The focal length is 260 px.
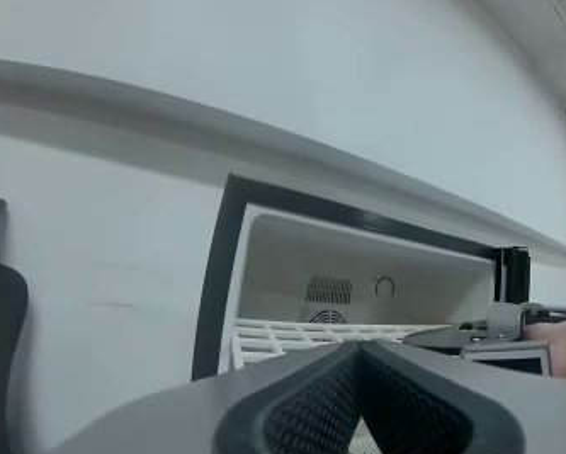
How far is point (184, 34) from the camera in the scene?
61.2 centimetres

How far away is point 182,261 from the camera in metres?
0.70

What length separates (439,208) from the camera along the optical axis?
946mm

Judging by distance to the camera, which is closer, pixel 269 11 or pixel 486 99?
pixel 269 11

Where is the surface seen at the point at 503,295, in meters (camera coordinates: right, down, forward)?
(0.330, 0.113, 0.291)

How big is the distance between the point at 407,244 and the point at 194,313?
604 millimetres

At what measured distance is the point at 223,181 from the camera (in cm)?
74.6

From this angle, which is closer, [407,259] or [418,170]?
[407,259]

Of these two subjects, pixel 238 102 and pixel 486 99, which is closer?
pixel 238 102

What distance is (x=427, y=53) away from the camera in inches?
34.18

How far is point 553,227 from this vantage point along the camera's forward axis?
3.639 ft

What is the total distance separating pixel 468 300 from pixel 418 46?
1.09 m

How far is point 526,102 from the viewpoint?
115.3cm

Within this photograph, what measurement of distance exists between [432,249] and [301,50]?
728 millimetres

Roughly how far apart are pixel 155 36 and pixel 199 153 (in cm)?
34.4

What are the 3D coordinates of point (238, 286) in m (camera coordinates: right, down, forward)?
(-0.039, 0.051, 0.228)

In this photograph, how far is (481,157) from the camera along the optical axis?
0.90 m
